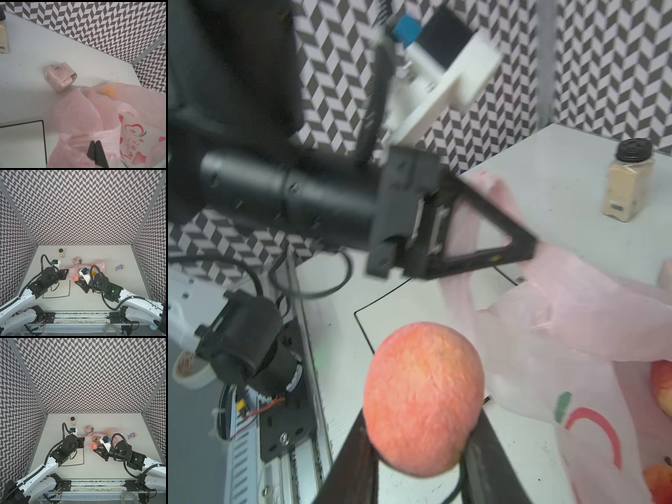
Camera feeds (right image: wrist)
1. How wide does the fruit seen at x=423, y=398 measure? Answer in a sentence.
The fruit seen at x=423, y=398 is roughly 3.0 cm across.
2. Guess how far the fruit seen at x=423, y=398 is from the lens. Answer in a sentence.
From the viewpoint of this photo, the fruit seen at x=423, y=398 is 7.0 cm away.
